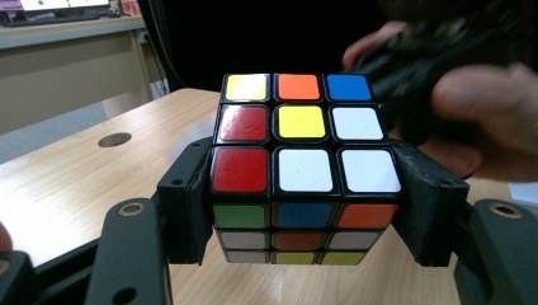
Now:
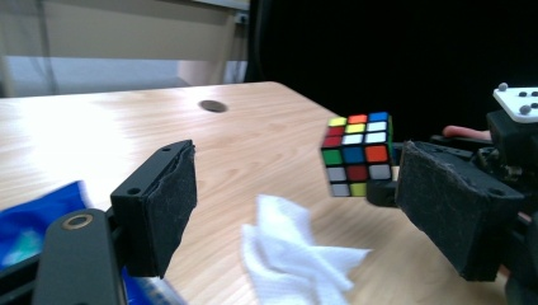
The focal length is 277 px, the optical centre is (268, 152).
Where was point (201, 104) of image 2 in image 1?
[100, 143]
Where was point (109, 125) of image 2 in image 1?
out of view
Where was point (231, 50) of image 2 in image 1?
[148, 71]
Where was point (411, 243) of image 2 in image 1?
hidden
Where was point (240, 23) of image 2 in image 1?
[146, 42]
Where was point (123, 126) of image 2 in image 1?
[3, 204]
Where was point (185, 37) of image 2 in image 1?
[95, 76]
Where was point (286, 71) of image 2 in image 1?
[207, 72]
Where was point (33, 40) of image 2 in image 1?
out of view
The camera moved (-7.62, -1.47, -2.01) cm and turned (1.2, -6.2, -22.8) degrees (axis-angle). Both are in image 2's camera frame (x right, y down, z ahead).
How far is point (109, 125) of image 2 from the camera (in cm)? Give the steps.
In image 1: out of view, so can't triangulate
Estimated depth ≈ 35.4 cm
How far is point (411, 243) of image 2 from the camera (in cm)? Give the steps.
In image 1: hidden, so can't triangulate
Estimated depth ≈ 30.9 cm
